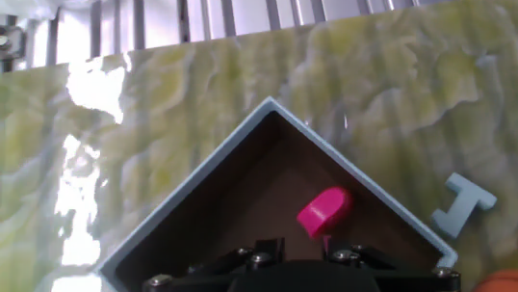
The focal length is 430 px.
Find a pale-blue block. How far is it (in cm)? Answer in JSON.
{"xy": [474, 196], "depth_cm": 30.0}
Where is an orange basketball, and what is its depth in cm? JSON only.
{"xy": [512, 285], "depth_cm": 24.8}
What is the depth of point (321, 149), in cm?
28.5
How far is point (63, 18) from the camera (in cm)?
39.7
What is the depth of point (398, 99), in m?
0.34
